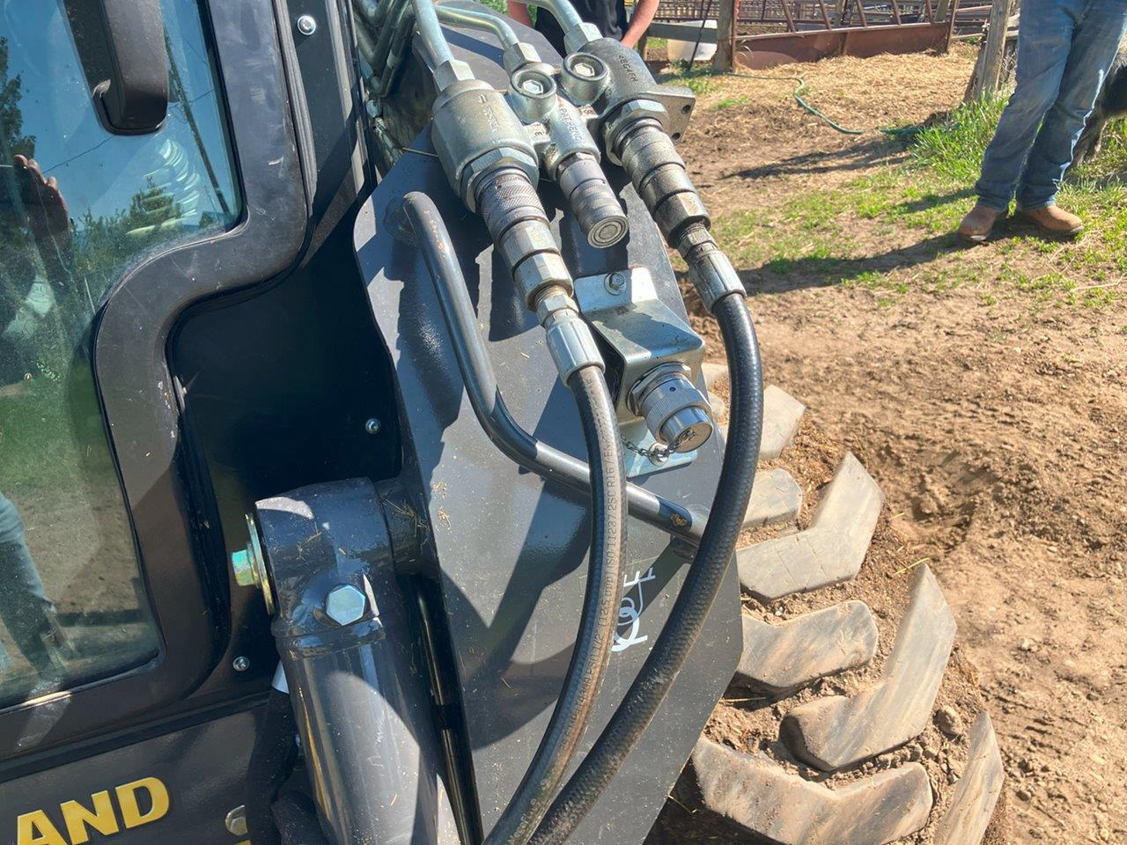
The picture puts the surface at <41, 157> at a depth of 4.1 ft.
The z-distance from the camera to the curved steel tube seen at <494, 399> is 4.1 ft.
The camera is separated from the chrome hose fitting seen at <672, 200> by 4.2 ft.
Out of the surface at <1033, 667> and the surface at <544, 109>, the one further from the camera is the surface at <1033, 667>.
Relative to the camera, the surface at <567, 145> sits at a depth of 4.2 ft.
